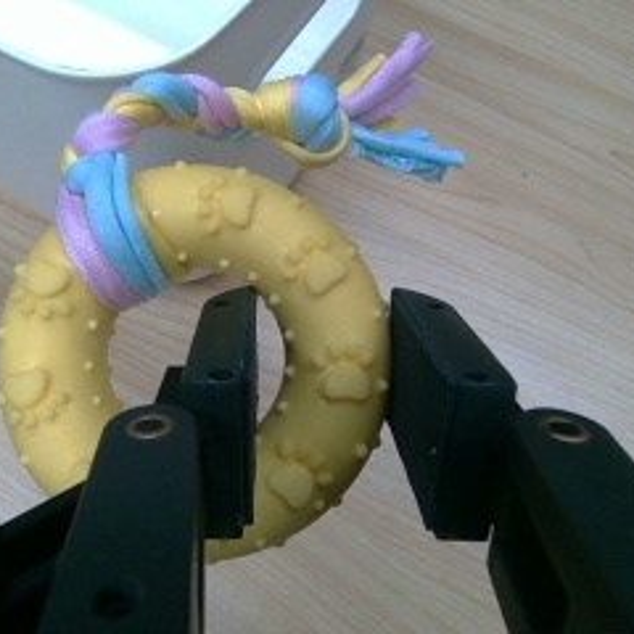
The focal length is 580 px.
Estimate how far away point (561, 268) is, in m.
0.288
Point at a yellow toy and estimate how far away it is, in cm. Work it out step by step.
Position in the image: (196, 217)
Edges: (56, 219), (385, 318)
Apparent span = sqrt((385 - 56)**2 + (318 - 219)**2) = 344 px
Physical span ~ 5.6 cm
Distance = focal length * physical span / apparent span = 580 * 5.6 / 344 = 9.4 cm
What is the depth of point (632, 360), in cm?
27.0
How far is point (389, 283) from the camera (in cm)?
28.3
